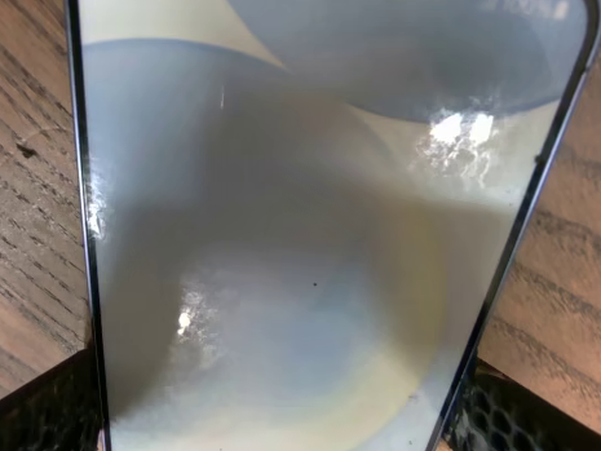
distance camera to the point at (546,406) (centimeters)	7.0
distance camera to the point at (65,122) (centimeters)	7.3
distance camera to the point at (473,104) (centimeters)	7.2
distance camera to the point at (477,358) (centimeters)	9.0
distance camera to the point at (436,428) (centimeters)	10.2
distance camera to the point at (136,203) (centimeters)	7.8
